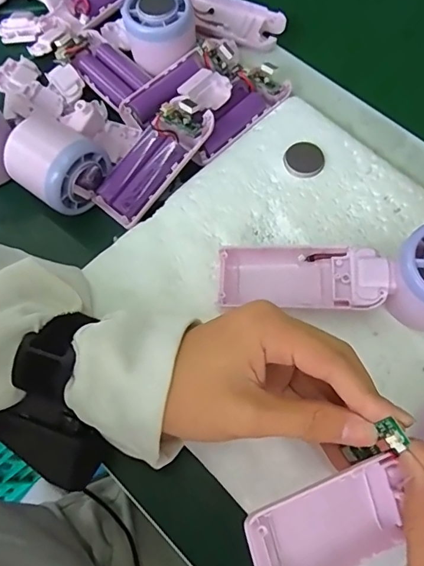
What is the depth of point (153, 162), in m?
0.335
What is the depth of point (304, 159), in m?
0.353
